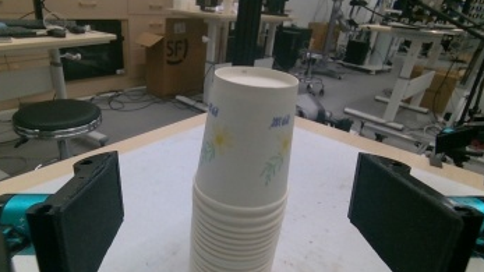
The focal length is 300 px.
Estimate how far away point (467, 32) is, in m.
1.254
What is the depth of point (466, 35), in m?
1.236
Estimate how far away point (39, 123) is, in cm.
106.0
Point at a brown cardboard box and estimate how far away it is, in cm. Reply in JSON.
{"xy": [175, 48], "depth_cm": 249.4}
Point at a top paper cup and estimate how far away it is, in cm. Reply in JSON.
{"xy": [240, 177], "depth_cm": 19.3}
